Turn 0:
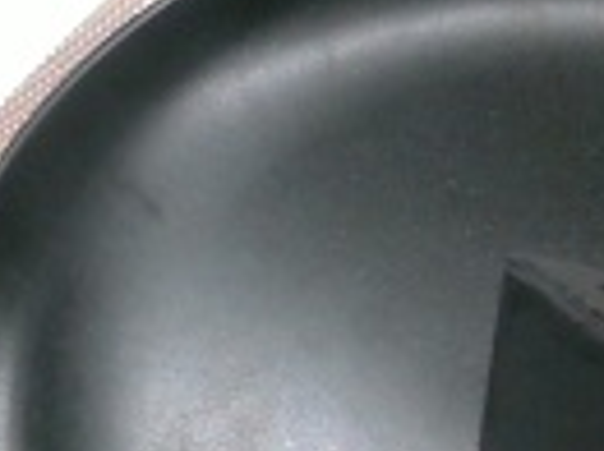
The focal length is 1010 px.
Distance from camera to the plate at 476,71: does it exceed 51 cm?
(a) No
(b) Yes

a

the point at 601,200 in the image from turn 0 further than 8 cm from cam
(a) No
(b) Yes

b

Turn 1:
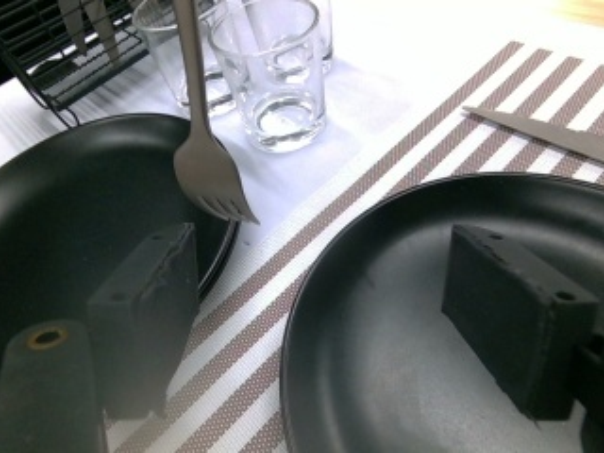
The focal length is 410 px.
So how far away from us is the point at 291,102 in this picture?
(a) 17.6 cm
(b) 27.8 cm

b

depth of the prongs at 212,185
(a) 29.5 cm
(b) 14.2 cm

b

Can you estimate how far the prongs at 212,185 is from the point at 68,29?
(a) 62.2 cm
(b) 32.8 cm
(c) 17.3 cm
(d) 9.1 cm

b

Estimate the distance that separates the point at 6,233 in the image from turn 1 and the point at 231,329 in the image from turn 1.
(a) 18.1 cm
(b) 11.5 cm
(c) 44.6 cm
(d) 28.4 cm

a

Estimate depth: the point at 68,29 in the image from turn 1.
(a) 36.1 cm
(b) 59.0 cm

a

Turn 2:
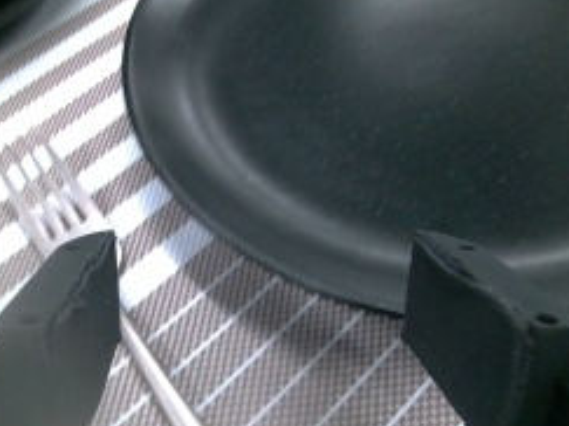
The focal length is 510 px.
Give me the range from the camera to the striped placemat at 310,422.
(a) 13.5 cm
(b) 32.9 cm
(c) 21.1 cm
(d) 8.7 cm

a

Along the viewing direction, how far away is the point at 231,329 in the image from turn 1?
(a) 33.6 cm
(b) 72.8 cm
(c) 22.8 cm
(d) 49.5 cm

c

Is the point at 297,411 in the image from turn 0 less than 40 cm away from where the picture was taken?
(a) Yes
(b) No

a

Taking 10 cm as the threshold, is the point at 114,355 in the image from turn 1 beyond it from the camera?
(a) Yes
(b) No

b

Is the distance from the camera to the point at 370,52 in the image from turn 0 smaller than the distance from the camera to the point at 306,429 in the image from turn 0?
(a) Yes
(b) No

b

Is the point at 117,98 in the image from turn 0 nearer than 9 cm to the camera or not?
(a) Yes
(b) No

b

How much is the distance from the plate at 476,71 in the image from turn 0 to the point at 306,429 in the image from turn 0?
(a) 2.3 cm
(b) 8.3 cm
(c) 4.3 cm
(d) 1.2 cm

b

